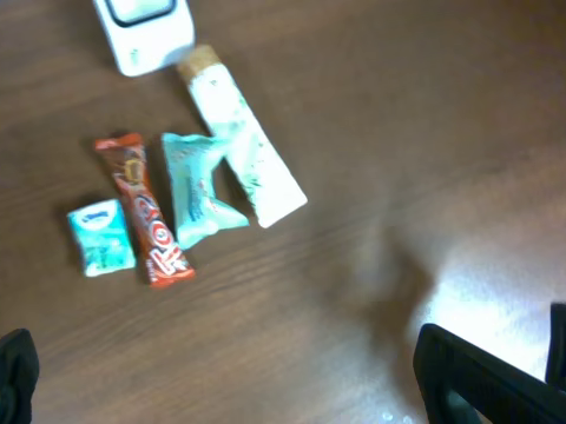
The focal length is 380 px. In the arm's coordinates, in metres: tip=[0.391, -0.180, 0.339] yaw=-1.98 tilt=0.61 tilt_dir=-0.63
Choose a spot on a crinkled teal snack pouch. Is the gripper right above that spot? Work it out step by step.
Crinkled teal snack pouch: at (195, 152)
Where the gripper would land: (182, 283)
Error right in the image ~ 0.008 m
Error up in the image ~ 0.139 m
Image right, in the arm's axes = (cos(yaw), sin(yaw)) = (cos(-1.98), sin(-1.98)) = (-0.398, -0.917)
Image up, in the arm's axes = (-sin(yaw), cos(yaw)) = (0.917, -0.398)
Move = error right * image right + error up * image up = 0.008 * (-0.398, -0.917) + 0.139 * (0.917, -0.398) = (0.124, -0.063) m
Goal = tip + move = (0.391, -0.180) + (0.124, -0.063) = (0.515, -0.243) m
Distance to move = sqrt(0.124**2 + (-0.063)**2) = 0.139 m
Lined up (within 0.02 m)? 0.139 >= 0.02, so no
